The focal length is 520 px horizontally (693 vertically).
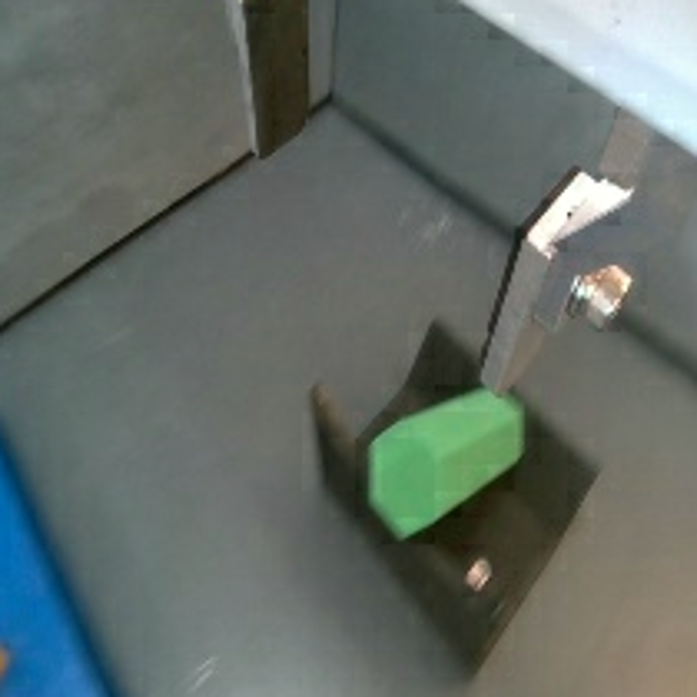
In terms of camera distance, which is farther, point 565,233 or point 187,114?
point 187,114

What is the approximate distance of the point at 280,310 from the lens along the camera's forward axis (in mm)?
404

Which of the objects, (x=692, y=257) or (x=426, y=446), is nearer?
(x=426, y=446)

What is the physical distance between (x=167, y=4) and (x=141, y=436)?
0.293 m

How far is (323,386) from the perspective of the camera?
36.6 cm

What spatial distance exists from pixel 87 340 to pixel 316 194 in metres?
0.212

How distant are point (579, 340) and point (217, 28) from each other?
37.5cm

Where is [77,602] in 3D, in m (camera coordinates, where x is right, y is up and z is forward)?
(-0.153, -0.108, 0.292)

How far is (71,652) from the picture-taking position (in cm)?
23.7

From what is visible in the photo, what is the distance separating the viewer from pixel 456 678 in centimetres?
27.1

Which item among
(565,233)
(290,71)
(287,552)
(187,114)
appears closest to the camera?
(565,233)

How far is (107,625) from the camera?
0.291 metres

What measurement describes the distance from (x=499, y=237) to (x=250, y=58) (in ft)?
1.122

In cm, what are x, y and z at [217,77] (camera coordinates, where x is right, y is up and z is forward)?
(-12.2, 18.8, 47.6)

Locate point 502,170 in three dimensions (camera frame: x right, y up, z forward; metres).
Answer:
(0.128, 0.110, 0.428)

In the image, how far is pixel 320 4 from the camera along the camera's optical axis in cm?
52.6

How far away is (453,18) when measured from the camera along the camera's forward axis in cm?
46.0

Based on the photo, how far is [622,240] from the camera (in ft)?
0.317

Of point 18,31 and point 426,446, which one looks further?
point 18,31

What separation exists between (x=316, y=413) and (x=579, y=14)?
0.224m

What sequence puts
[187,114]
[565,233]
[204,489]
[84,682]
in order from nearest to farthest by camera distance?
[565,233], [84,682], [204,489], [187,114]

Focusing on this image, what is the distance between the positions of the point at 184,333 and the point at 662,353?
13.75 inches

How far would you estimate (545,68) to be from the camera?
41.3cm
